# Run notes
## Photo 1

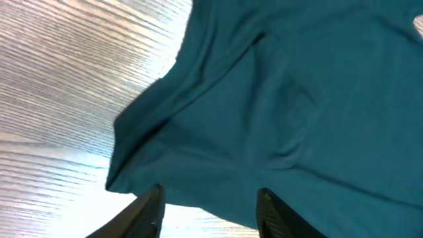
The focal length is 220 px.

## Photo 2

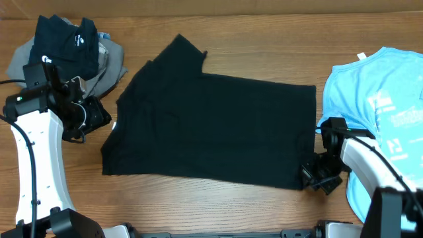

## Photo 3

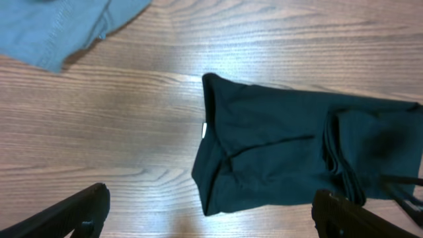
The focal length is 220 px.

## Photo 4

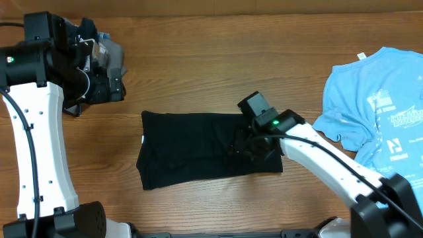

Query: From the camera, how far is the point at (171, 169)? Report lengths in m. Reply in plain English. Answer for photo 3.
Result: Depth: 0.366 m.
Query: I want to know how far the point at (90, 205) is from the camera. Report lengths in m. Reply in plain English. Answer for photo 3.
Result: Approximately 0.082 m.
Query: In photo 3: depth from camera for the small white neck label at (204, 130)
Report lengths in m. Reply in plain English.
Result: Looks like 0.360 m.
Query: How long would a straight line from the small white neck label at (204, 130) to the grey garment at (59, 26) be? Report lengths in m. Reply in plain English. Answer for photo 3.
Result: I get 0.234 m.
